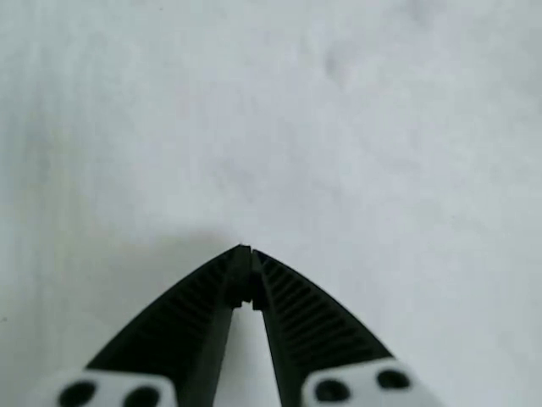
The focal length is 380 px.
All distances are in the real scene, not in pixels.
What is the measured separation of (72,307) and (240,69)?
0.115 metres

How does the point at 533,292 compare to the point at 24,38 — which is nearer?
the point at 533,292

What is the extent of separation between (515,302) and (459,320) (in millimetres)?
21

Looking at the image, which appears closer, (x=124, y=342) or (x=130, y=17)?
(x=124, y=342)

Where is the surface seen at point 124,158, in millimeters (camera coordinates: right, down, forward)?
(-59, -18, 155)

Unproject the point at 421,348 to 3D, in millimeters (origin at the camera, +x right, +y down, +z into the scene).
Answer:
(52, 51, 135)

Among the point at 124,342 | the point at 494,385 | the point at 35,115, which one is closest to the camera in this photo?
the point at 124,342

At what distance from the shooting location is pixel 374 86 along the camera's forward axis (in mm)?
149

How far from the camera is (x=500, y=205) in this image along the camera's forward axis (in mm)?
140

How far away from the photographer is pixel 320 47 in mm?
153

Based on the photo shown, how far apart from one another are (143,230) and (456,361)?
12.4cm

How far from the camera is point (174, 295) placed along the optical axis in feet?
0.342

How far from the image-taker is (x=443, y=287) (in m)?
0.137

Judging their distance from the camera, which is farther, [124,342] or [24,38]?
[24,38]

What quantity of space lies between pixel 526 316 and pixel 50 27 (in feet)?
0.723

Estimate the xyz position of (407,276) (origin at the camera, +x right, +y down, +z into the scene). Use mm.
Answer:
(49, 27, 139)

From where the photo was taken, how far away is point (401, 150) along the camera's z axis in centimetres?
14.5

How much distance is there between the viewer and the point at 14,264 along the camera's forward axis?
0.153 m

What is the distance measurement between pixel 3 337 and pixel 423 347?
0.159 meters

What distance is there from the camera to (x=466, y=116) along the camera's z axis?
0.474ft

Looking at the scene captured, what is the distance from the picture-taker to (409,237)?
0.462ft

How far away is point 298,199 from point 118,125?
8.0 cm

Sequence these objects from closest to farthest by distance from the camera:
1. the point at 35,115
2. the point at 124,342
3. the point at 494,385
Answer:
the point at 124,342 → the point at 494,385 → the point at 35,115
